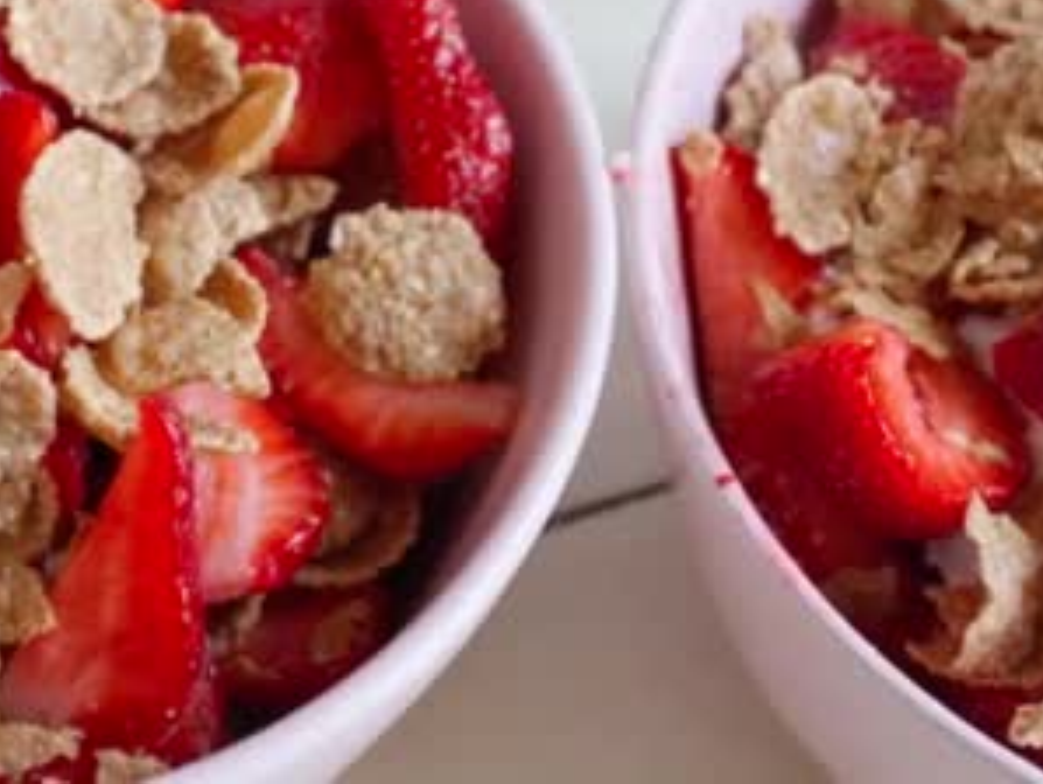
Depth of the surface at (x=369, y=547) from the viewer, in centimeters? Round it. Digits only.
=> 46
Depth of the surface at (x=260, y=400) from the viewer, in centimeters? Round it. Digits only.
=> 46
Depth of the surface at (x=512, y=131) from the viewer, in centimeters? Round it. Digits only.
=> 48
